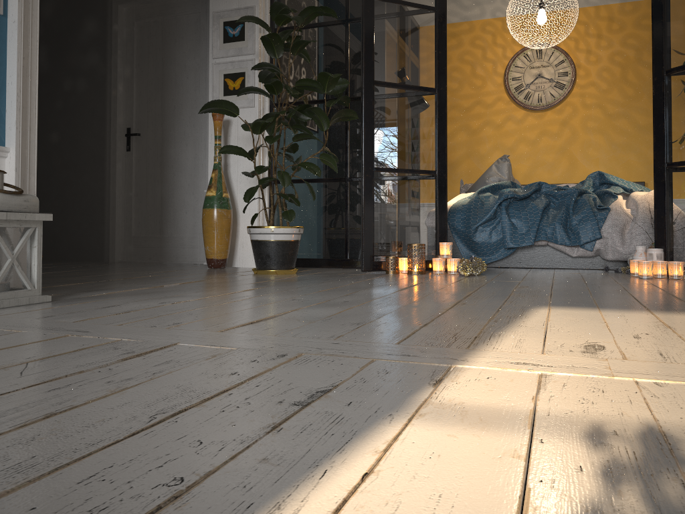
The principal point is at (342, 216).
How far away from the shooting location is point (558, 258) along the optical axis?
4.21 metres

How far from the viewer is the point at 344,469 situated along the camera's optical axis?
0.64 meters

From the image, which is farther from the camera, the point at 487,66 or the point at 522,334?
the point at 487,66

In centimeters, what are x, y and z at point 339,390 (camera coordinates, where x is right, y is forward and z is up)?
(0, 96, -28)

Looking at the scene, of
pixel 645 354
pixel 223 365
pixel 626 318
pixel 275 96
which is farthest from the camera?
pixel 275 96

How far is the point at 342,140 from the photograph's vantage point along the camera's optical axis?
427 centimetres

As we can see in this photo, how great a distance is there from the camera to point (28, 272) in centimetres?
213

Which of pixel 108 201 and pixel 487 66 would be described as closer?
pixel 108 201

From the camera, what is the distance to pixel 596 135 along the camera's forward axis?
614 centimetres

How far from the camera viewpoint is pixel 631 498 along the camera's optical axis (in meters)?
0.57

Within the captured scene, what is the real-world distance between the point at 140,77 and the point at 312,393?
4807 mm

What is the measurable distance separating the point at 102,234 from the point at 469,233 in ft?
10.2

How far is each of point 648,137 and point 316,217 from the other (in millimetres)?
3763

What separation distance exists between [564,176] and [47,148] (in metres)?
5.09

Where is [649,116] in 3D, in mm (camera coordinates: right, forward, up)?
(3105, 5979, 1007)

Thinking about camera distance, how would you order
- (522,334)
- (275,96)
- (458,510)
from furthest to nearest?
(275,96) > (522,334) > (458,510)

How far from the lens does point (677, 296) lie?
2.37 meters

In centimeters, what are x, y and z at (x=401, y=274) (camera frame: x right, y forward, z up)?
(36, 362, -36)

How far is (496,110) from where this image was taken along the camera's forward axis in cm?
650

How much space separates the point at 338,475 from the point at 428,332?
929mm

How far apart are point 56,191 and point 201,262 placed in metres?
1.58

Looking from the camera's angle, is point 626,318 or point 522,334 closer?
point 522,334

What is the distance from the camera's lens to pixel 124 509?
0.55 metres
